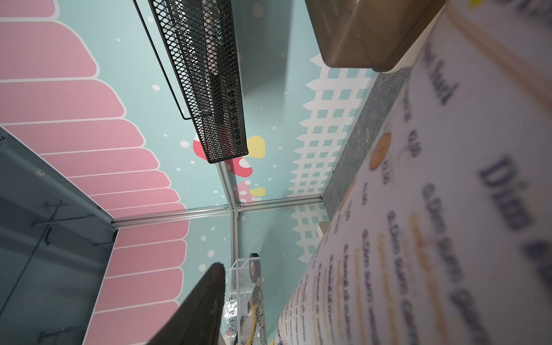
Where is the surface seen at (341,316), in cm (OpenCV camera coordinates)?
(2.2, 4.4, 6.1)

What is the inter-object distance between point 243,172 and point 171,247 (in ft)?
1.423

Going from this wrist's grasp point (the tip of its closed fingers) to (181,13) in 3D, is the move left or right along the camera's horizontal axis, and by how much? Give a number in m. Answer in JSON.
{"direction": "left", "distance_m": 0.109}

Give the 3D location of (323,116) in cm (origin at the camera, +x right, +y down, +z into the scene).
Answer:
(16.1, -14.5, 59.5)

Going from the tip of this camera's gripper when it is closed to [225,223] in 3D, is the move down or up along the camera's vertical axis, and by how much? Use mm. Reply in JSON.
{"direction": "down", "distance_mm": 191}

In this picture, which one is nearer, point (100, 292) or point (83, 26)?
point (83, 26)

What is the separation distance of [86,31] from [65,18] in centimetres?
2.8

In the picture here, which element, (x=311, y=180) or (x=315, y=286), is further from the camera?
(x=311, y=180)

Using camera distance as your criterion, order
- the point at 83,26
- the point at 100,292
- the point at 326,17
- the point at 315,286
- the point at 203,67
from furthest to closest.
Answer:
1. the point at 100,292
2. the point at 83,26
3. the point at 203,67
4. the point at 326,17
5. the point at 315,286

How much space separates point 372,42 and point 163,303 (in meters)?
0.920

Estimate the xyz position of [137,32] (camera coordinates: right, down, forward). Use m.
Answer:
(-0.257, -0.241, 0.369)

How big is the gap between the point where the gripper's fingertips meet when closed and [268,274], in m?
0.769

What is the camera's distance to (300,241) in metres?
0.858

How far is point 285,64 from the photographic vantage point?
46.3cm

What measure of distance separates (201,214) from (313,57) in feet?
2.438

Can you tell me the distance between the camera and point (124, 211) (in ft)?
2.679

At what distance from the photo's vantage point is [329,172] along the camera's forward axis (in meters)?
0.830

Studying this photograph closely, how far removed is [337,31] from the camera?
0.207 m

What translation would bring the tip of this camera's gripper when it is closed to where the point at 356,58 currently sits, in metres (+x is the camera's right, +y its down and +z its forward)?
(0.101, -0.172, 0.136)

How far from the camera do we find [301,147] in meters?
0.688

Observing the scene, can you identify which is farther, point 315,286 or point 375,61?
point 375,61

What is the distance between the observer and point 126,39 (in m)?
0.375

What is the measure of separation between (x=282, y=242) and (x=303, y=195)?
0.232 metres

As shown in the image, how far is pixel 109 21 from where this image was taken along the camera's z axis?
0.350 m

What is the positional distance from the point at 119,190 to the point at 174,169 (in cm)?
23.7

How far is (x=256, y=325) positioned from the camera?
0.572m

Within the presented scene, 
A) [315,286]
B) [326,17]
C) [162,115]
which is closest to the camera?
[315,286]
